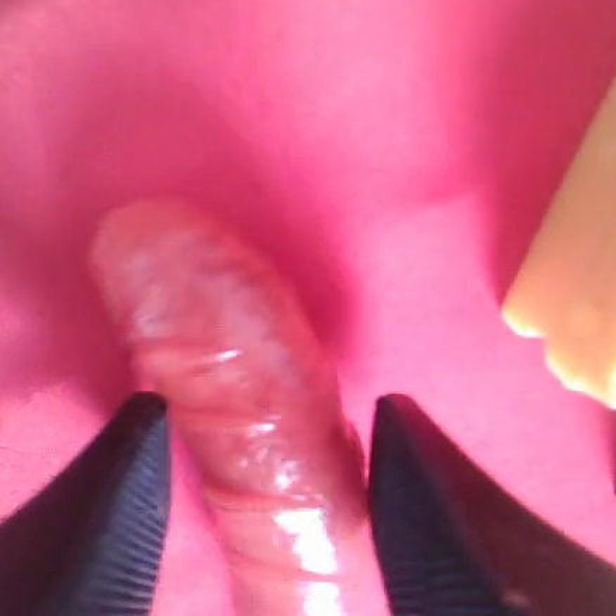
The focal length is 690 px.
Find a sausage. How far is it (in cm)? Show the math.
Pixel: (229, 364)
Edge pixels: (182, 440), (335, 376)
Size in the image = √((335 − 182)² + (440 − 376)²) = 166 px
True size ≈ 2.8 cm
Depth = focal length × true size / size in the image = 690 × 2.8 / 166 = 11.6 cm
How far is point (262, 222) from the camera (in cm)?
12.0
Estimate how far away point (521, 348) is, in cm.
13.6
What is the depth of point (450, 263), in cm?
12.7
